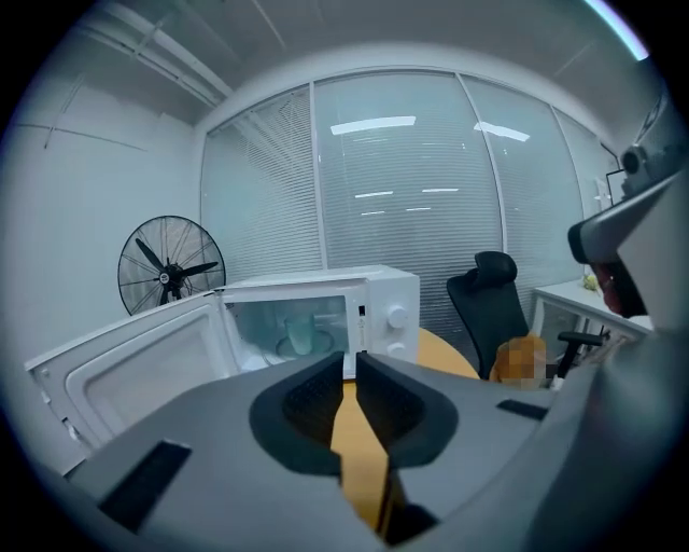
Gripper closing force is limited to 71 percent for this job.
How far away from the viewer does the spot at pixel (x=210, y=335) sit? Round it. Spell it out.
Answer:
Eleven inches
Of the spot at pixel (x=227, y=278) and the cup at (x=301, y=334), which lies nearer to the camera?
Answer:
The cup at (x=301, y=334)
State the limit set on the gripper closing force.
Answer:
The gripper closing force is limited to 71 percent.
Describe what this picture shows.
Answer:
A gripper points toward an open white microwave with a cup inside, in a room with a black fan, an office chair and glass partitions with blinds.
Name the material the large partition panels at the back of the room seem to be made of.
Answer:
Clear glass
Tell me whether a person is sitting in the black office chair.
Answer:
No, nobody is sitting in the black office chair.
